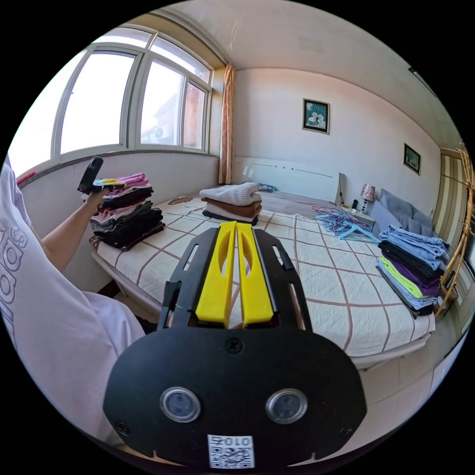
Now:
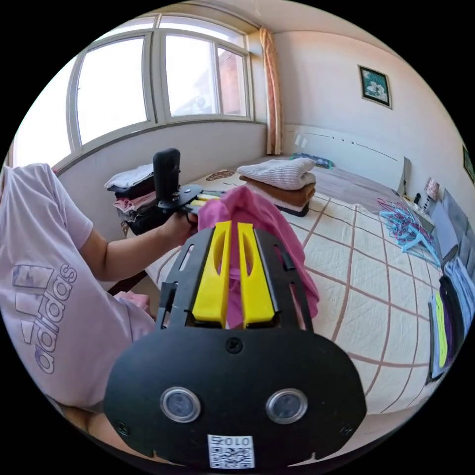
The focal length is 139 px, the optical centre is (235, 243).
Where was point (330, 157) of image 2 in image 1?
[273, 183]
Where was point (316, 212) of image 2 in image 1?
[264, 222]
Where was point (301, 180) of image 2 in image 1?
[250, 197]
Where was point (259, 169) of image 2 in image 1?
[217, 191]
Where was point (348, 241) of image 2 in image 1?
[291, 237]
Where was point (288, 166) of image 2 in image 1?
[240, 188]
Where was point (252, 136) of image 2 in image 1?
[205, 167]
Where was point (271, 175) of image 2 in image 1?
[228, 195]
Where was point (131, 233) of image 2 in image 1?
[106, 246]
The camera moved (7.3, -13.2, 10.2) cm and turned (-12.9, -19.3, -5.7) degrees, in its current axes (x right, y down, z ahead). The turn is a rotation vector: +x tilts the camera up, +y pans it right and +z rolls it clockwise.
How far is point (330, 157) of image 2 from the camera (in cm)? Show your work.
In image 1: (273, 183)
Lens distortion: too large to triangulate
Depth by eye ~ 139.9 cm
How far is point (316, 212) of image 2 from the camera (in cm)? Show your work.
In image 1: (264, 222)
Lens distortion: too large to triangulate
Depth by eye ~ 61.5 cm
